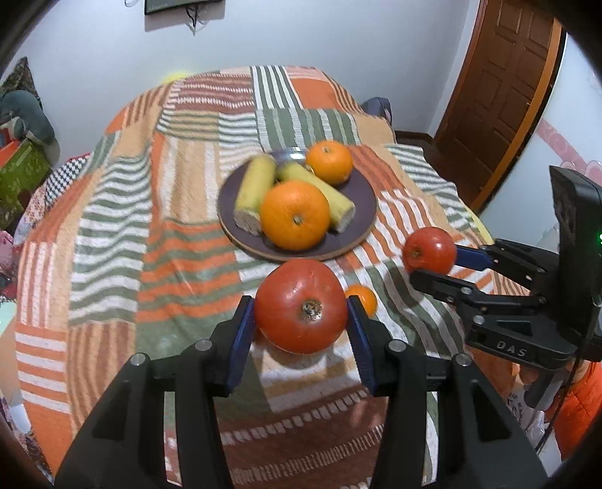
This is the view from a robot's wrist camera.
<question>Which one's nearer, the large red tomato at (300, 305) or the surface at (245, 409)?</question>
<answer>the large red tomato at (300, 305)</answer>
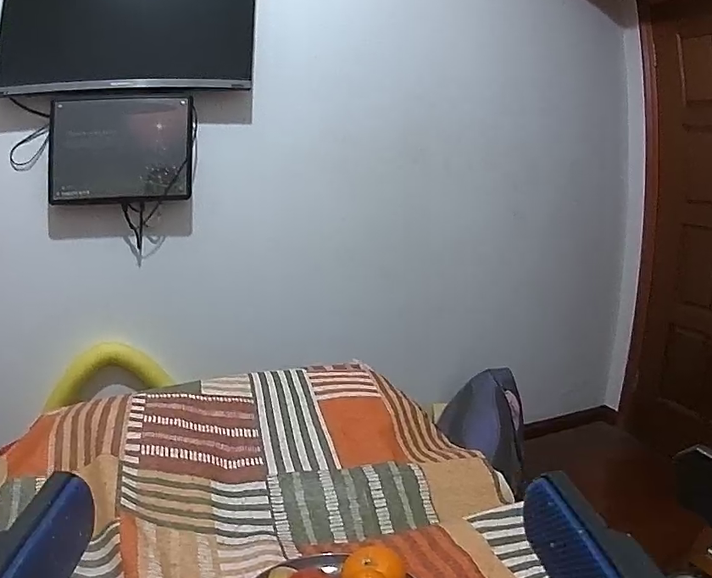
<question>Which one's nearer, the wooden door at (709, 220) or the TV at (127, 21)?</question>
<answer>the TV</answer>
